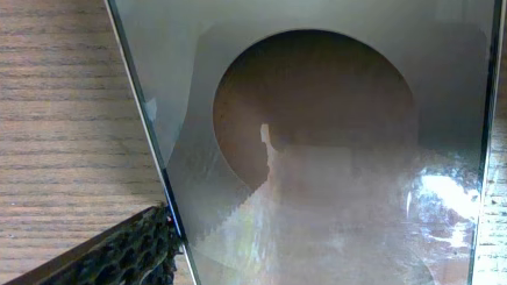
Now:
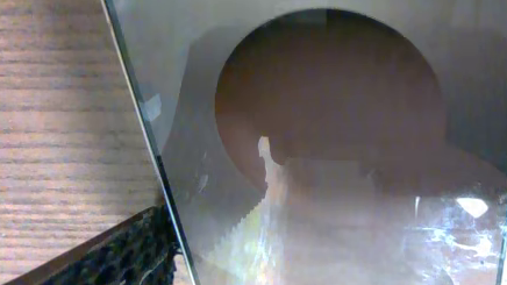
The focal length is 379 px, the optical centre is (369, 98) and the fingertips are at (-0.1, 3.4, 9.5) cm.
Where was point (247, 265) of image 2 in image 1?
[243, 259]
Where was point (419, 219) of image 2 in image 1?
[397, 214]
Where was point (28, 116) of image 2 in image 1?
[39, 126]
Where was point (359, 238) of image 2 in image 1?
[345, 231]
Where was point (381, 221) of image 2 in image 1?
[364, 216]
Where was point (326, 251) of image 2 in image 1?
[315, 244]
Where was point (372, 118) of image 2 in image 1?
[355, 123]
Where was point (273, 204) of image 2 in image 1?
[267, 202]
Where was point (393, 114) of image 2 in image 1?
[373, 120]
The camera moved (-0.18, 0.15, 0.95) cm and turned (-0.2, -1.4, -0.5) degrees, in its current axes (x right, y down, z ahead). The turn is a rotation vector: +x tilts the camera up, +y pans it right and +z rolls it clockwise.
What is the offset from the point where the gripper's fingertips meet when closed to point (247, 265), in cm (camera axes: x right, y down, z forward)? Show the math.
In image 1: (243, 259)
Lens distortion: small
Without the rotation = (243, 259) rotated by (0.2, 1.4, 0.5) degrees = (252, 255)
Shift in y = 255 - 265 = -10 px
Pixels from centre = 255 - 98 = 157 px
Depth = (focal length × move down - pixels from centre × move ahead) / shift = (379 × 0.15 - 157 × 0.95) / (-10) = (56.85 - 149.15) / (-10) = -92.3 / (-10) = 9.2 cm
Right of the camera = (x - centre x) × depth / focal length = (247 - 369) × 9.2 / 379 = -3.0 cm
Down from the camera = (y - centre y) × depth / focal length = (265 - 98) × 9.2 / 379 = 4.1 cm
Offset = (right, down, depth) - fingertips = (-3.0, 4.1, 9.2) - (-0.1, 3.4, 9.5) = (-2.9, 0.7, -0.3) cm
Between the fingers? maybe
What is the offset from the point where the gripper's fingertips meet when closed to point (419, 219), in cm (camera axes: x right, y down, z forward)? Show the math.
In image 1: (397, 214)
Lens distortion: small, but the shift is too small to rely on once the turn is undone
Depth by eye ≈ 9.5 cm
Right of the camera = (x - centre x) × depth / focal length = (419 - 369) × 9.5 / 379 = 1.3 cm
Down from the camera = (y - centre y) × depth / focal length = (219 - 98) × 9.5 / 379 = 3.0 cm
Offset = (right, down, depth) - fingertips = (1.3, 3.0, 9.5) - (-0.1, 3.4, 9.5) = (1.4, -0.4, 0.0) cm
Between the fingers? yes
